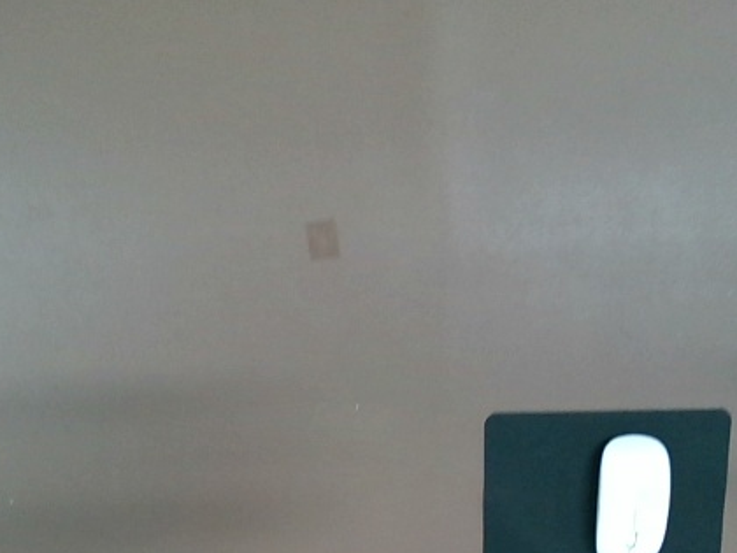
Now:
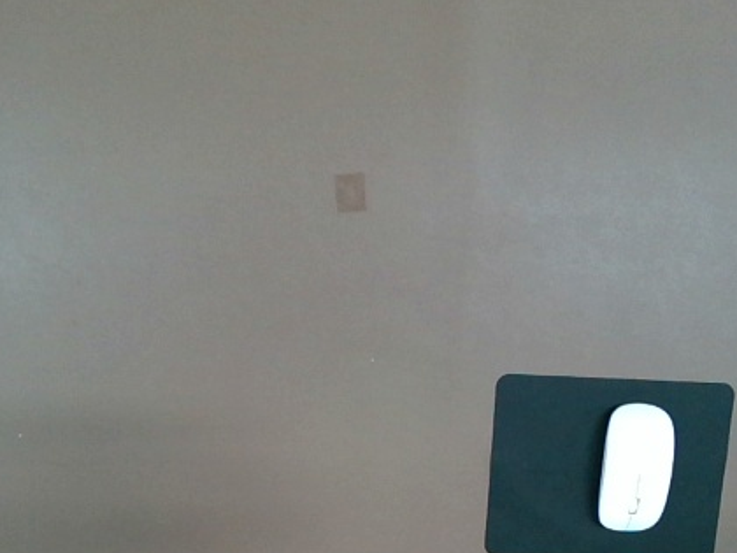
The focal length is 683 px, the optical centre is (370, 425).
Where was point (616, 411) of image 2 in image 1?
[609, 444]
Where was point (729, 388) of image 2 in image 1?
[725, 414]
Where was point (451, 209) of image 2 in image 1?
[427, 250]
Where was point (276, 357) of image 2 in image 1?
[259, 410]
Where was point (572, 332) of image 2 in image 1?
[560, 367]
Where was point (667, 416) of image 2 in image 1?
[662, 446]
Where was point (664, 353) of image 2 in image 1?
[655, 382]
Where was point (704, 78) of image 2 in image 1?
[682, 97]
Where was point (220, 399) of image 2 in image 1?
[205, 455]
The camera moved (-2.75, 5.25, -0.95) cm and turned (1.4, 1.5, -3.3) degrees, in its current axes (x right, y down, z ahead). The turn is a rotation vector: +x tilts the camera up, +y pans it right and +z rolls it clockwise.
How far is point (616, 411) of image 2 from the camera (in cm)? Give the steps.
In image 1: (609, 444)
Lens distortion: small
Corrected for the turn = (609, 444) rotated by (-1.4, -1.5, 3.3) degrees = (587, 474)
Parallax in y = 474 − 411 = 63 px
Pixels from centre = 474 − 425 = 49 px
Depth = (focal length × move down − pixels from centre × move ahead) / parallax = (683 × 5.25 − 49 × (-0.95)) / 63 = (3585.75 − (-46.55)) / 63 = 3632.3 / 63 = 57.7 cm
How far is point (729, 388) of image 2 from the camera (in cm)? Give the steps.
In image 1: (725, 414)
Lens distortion: small
Corrected for the turn = (725, 414) rotated by (-1.4, -1.5, 3.3) degrees = (702, 450)
Parallax in y = 450 − 388 = 62 px
Pixels from centre = 450 − 425 = 25 px
Depth = (focal length × move down − pixels from centre × move ahead) / parallax = (683 × 5.25 − 25 × (-0.95)) / 62 = (3585.75 − (-23.75)) / 62 = 3609.5 / 62 = 58.2 cm
